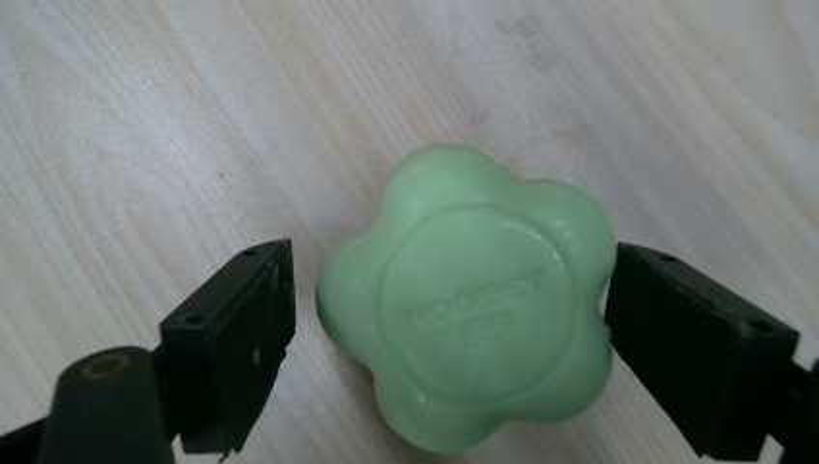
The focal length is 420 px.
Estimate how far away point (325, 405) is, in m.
0.12
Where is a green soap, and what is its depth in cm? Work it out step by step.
Location: (458, 292)
Opposite edges: (390, 422), (569, 187)
Apparent size = sqrt((569 - 390)^2 + (422 - 187)^2) = 295 px
Real size: about 6.2 cm
Distance from the camera = focal length * real size / apparent size = 420 * 6.2 / 295 = 8.8 cm
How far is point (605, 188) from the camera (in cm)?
11.7
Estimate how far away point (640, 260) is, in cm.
8.0
